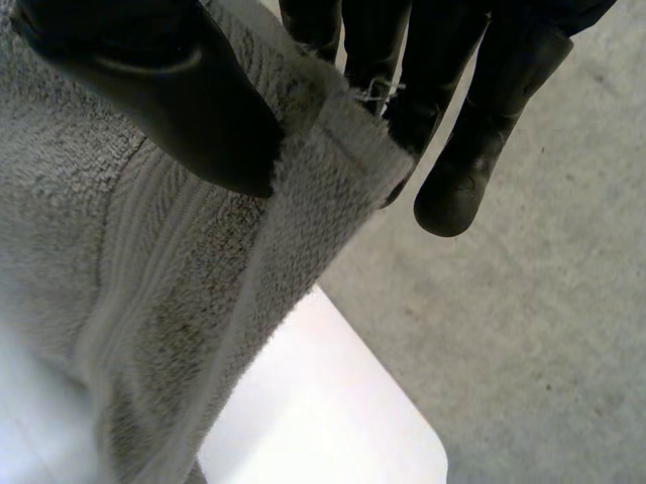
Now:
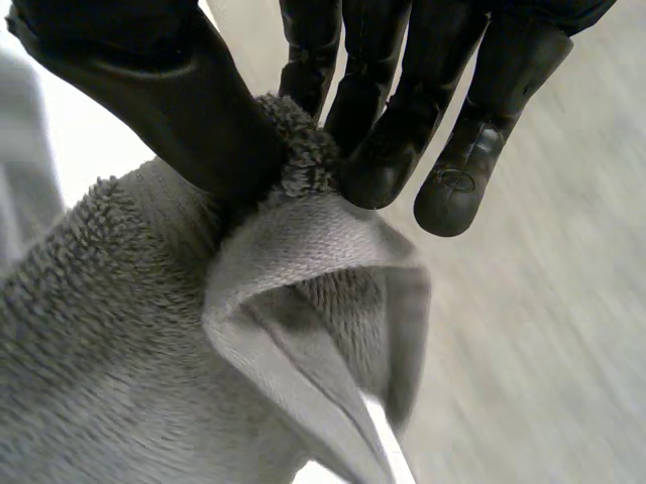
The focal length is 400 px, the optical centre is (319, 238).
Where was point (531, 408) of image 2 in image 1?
[476, 308]
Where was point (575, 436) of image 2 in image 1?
[513, 318]
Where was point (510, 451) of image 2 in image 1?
[469, 346]
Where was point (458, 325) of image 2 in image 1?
[405, 259]
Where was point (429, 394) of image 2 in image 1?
[398, 321]
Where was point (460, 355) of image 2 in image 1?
[413, 282]
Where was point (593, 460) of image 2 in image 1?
[529, 333]
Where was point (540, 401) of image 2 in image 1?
[481, 300]
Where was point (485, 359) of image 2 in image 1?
[432, 280]
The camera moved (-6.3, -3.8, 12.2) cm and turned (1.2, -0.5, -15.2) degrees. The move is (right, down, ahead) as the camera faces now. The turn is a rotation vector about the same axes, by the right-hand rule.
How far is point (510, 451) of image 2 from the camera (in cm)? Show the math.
Match in image 1: (469, 346)
Lens distortion: small
With the camera's turn undone = (469, 346) rotated by (-1.2, 0.5, 15.2) degrees = (439, 392)
Disparity in x = 439 − 510 = -71 px
Pixels from centre = 439 − 319 = 120 px
Depth = (focal length × move right − pixels from centre × move ahead) ÷ disparity = (400 × (-6.3) − 120 × 12.2) ÷ (-71) = (-2520 − 1464) ÷ (-71) = -3984 ÷ (-71) = 56.1 cm
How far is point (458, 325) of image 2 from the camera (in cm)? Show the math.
Match in image 1: (405, 259)
Lens distortion: small
With the camera's turn undone = (405, 259) rotated by (-1.2, 0.5, 15.2) degrees = (399, 290)
Disparity in x = 399 − 458 = -59 px
Pixels from centre = 399 − 319 = 80 px
Depth = (focal length × move right − pixels from centre × move ahead) ÷ disparity = (400 × (-6.3) − 80 × 12.2) ÷ (-59) = (-2520 − 976) ÷ (-59) = -3496 ÷ (-59) = 59.3 cm
